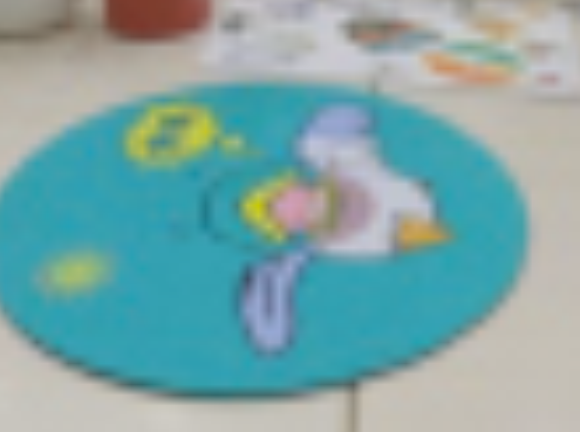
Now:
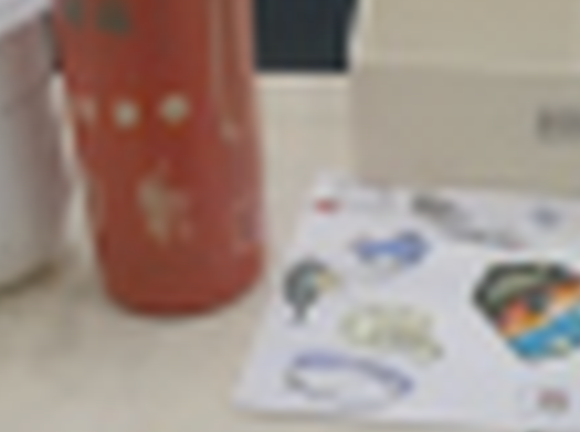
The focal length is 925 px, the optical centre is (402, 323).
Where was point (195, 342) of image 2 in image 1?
[166, 50]
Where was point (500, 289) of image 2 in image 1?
[359, 27]
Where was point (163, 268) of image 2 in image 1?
[151, 1]
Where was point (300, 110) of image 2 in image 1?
out of view
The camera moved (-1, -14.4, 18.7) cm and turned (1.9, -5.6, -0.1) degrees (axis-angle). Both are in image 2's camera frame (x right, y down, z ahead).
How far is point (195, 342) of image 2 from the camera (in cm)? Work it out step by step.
In image 1: (166, 50)
Lens distortion: too large to triangulate
Depth by eye ≈ 31.6 cm
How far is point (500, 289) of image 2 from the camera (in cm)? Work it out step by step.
In image 1: (359, 27)
Lens distortion: too large to triangulate
Depth by eye ≈ 33.8 cm
